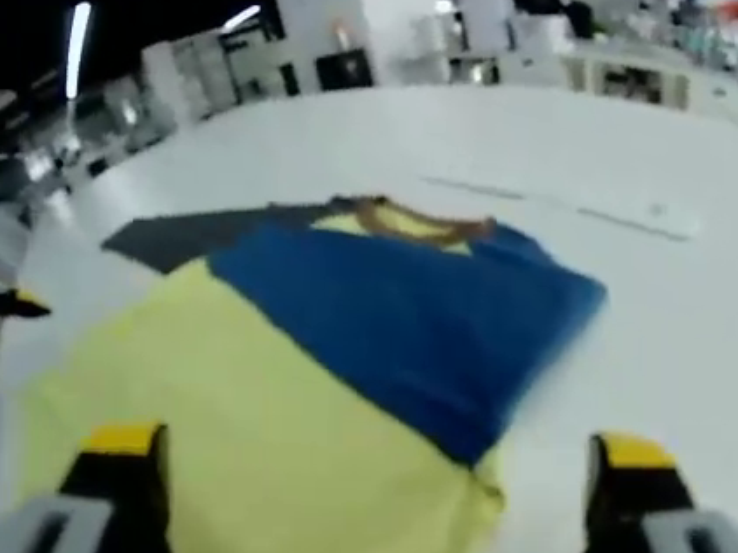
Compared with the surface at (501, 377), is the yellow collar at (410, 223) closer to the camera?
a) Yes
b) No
b
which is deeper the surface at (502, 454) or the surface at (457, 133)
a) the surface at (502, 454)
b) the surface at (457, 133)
b
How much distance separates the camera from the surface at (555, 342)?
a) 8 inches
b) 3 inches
a
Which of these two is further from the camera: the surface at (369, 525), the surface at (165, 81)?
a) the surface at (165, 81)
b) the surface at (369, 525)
a
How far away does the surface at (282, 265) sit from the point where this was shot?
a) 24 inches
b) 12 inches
b
